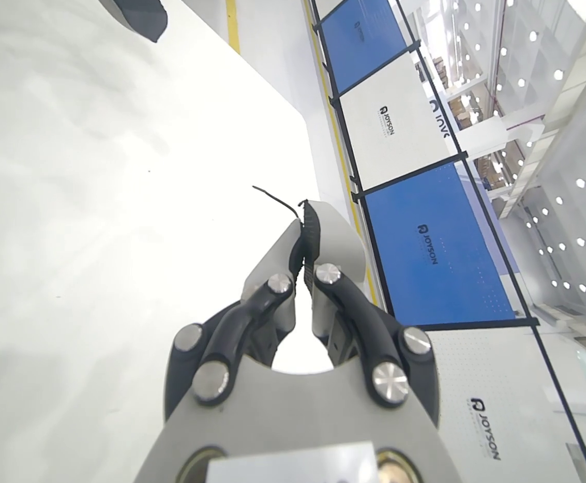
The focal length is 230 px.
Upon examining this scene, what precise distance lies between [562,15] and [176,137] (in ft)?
13.241

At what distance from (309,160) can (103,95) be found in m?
0.347

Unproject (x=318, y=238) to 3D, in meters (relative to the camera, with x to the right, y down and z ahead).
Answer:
(0.012, -0.002, 0.103)

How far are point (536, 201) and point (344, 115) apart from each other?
196.78 inches

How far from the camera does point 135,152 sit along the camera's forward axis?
264 mm

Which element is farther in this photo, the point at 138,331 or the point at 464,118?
the point at 464,118

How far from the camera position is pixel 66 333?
0.211 m

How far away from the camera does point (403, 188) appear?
5.997 feet

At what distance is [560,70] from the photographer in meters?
2.227

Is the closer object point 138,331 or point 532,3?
point 138,331

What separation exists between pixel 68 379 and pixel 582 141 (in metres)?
5.144

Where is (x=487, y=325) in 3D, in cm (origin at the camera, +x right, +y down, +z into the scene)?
(120.3, 51.3, 134.0)

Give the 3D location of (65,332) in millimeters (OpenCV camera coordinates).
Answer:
(-174, 68, 210)

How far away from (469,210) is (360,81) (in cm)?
168.1

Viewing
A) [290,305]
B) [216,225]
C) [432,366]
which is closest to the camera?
[432,366]

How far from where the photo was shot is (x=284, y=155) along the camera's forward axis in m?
0.446

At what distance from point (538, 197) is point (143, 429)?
6.669 meters

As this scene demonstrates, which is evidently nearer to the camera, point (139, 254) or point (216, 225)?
point (139, 254)

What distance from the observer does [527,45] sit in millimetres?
2508

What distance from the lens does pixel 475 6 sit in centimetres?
295.1

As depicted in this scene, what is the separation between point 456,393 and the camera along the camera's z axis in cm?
130.0

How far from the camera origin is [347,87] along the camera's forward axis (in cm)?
222.4

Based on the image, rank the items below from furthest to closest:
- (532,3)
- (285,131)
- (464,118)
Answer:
(464,118) → (532,3) → (285,131)
